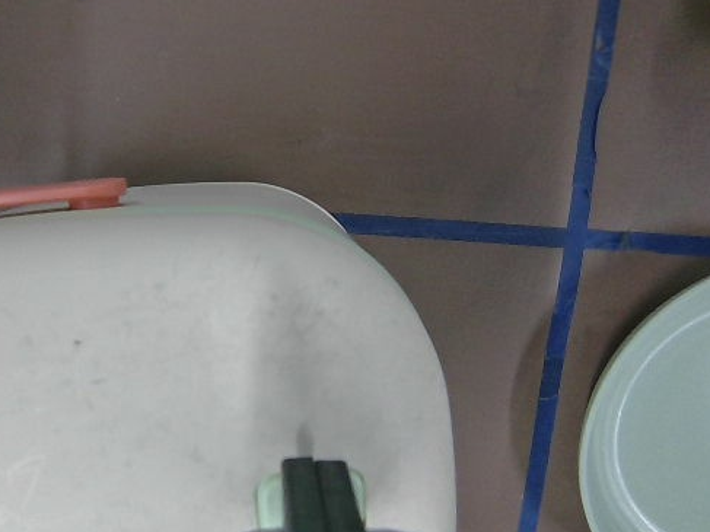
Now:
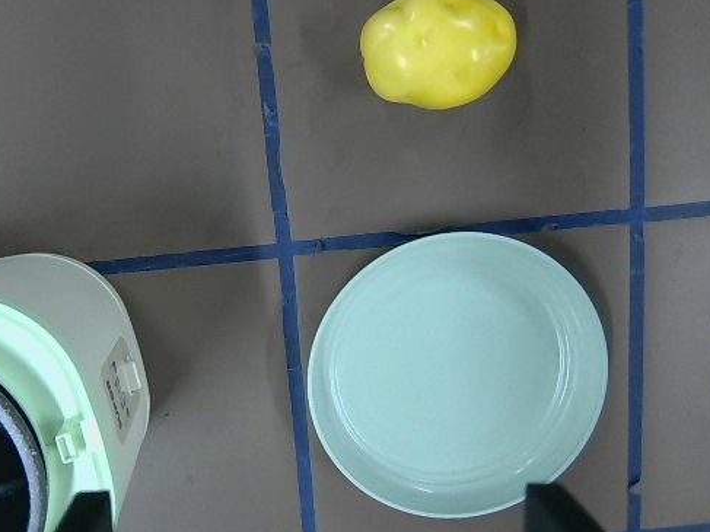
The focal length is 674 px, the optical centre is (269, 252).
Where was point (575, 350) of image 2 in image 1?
out of view
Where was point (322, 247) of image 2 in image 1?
[627, 243]
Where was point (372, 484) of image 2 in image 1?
out of view
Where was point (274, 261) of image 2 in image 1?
[558, 252]
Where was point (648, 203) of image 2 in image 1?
out of view
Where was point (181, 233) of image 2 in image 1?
[442, 192]
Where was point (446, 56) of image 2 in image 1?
out of view
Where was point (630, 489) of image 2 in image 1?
out of view
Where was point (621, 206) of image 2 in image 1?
out of view
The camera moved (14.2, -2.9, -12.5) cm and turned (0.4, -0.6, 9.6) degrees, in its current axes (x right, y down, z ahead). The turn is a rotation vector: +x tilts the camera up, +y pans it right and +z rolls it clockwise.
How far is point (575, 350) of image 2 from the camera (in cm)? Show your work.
Match in image 1: out of view, so can't triangulate
Depth by eye ≈ 45.9 cm
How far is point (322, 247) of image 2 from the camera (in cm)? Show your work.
Match in image 1: (627, 243)
Lens distortion: small
Corrected for the turn = (627, 243) rotated by (-0.4, 0.6, -9.6) degrees = (630, 187)
Disparity in x = 630 − 322 = 308 px
Pixels from centre = 630 − 269 = 361 px
Depth = (focal length × move right − pixels from centre × move ahead) / disparity = (674 × 14.2 − 361 × (-12.5)) / 308 = (9570.8 − (-4512.5)) / 308 = 14083.3 / 308 = 45.7 cm
